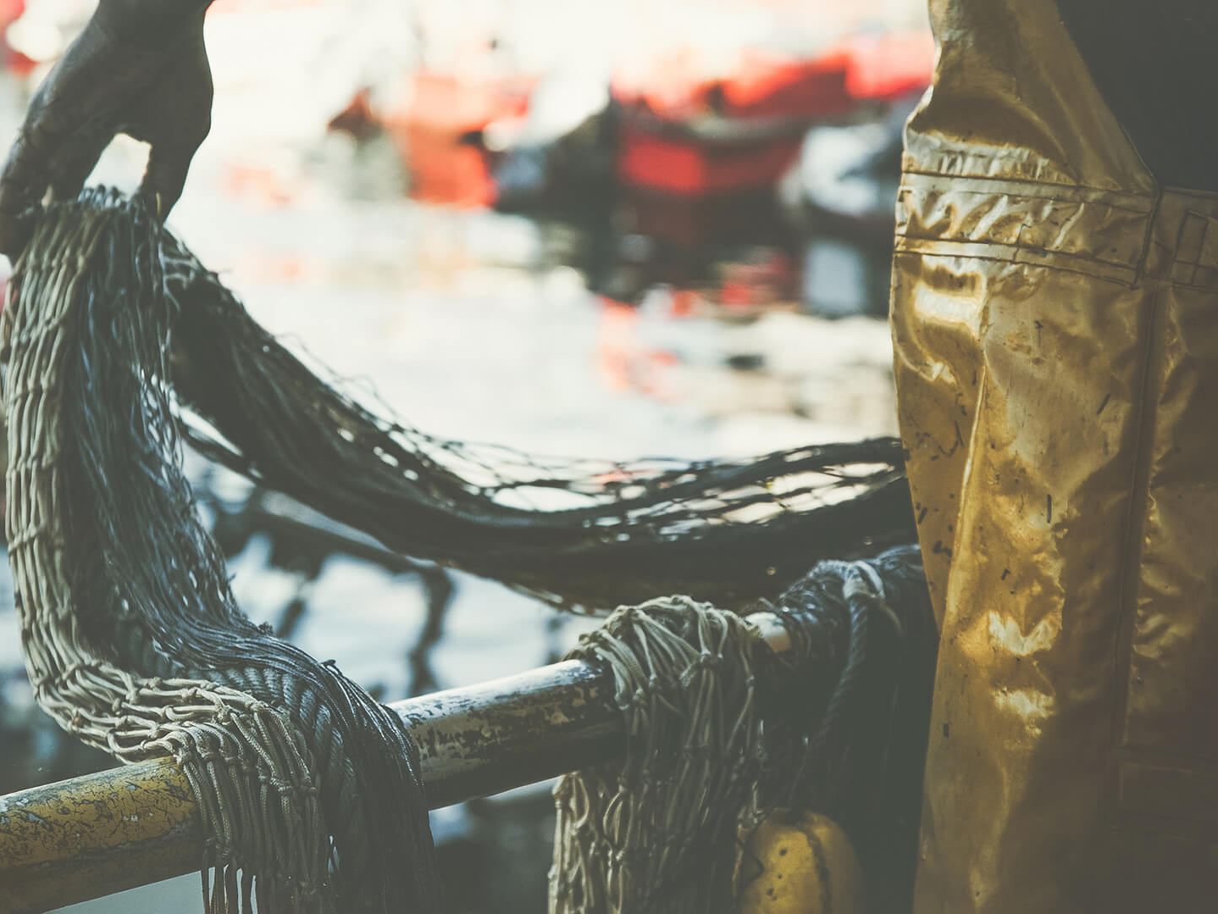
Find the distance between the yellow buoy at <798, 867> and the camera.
around 107.3 cm

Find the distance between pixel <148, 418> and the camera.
around 105.8 cm

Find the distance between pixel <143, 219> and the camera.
around 105.9 cm

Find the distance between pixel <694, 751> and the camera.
around 105.9 cm

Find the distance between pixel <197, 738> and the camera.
around 90.6 cm

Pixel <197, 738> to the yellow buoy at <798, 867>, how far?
around 35.7 cm

